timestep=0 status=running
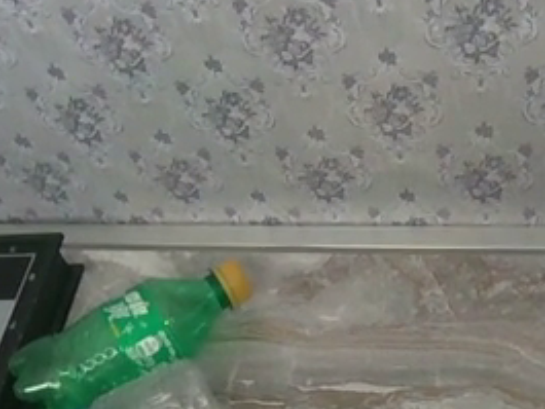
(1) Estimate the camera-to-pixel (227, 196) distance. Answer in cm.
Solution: 63.4 centimeters
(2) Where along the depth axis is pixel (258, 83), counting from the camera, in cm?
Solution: 54.0 centimeters
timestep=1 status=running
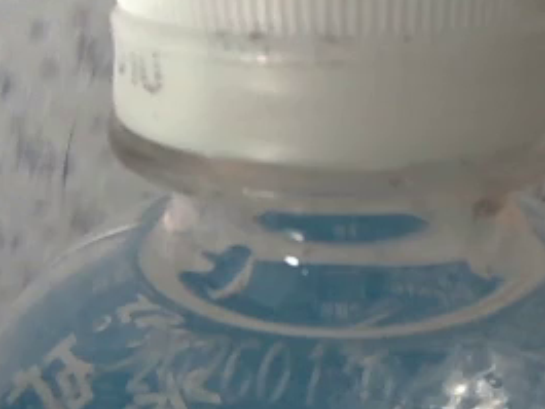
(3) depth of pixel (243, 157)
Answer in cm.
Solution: 7.5 centimeters
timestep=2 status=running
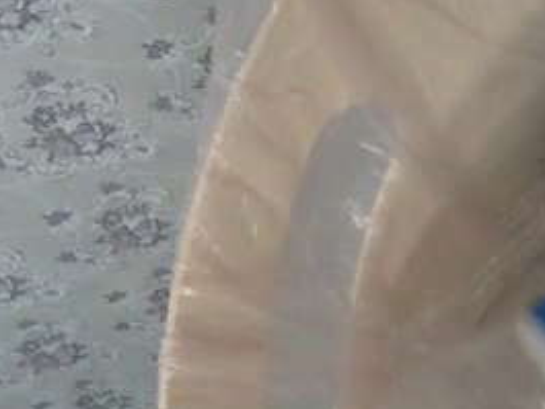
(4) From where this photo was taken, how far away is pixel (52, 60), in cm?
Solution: 37.0 centimeters
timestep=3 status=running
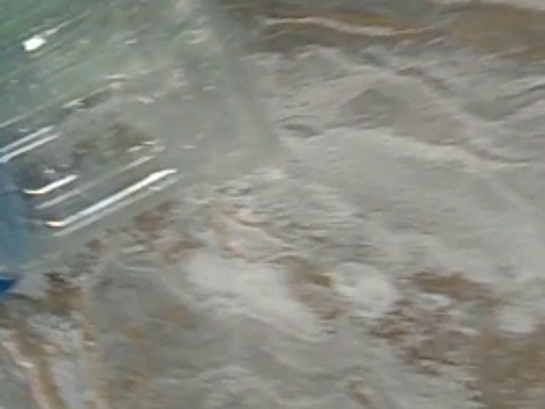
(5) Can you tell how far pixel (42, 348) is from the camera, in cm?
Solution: 22.1 centimeters
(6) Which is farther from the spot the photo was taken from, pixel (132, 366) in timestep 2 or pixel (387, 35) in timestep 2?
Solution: Pixel (132, 366) in timestep 2
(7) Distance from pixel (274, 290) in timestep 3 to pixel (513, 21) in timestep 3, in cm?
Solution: 9.6 centimeters
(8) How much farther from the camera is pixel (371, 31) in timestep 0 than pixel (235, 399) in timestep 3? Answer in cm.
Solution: 27.8 centimeters
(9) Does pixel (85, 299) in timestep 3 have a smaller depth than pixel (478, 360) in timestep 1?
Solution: No
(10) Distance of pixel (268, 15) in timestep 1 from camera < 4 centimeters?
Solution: No
